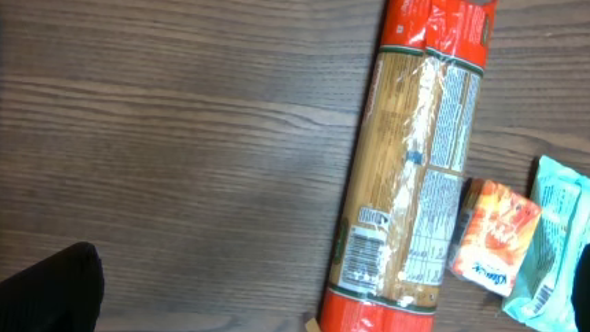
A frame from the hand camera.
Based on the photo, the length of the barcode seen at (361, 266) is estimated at 38 millimetres.
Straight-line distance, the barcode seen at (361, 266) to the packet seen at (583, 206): 184 millimetres.
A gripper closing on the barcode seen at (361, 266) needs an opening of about 24 millimetres.
